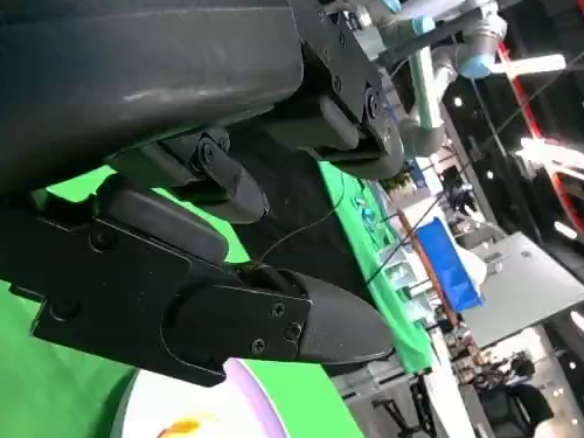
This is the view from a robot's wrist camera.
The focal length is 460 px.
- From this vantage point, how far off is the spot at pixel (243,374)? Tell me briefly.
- Roughly 0.4 meters from the viewpoint.
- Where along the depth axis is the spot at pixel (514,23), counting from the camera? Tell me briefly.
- The camera is 5.5 meters from the spot at pixel (514,23).
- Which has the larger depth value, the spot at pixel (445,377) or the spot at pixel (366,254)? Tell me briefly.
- The spot at pixel (445,377) is further.
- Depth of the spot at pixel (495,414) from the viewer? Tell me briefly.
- 3.2 meters.
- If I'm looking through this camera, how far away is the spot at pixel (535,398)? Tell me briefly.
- That's 3.1 meters.
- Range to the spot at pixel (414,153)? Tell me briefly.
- That's 1.7 meters.
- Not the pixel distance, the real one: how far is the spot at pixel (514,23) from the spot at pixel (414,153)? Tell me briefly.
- They're about 4.9 meters apart.
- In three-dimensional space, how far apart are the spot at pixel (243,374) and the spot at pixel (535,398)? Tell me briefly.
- 3.5 meters or so.
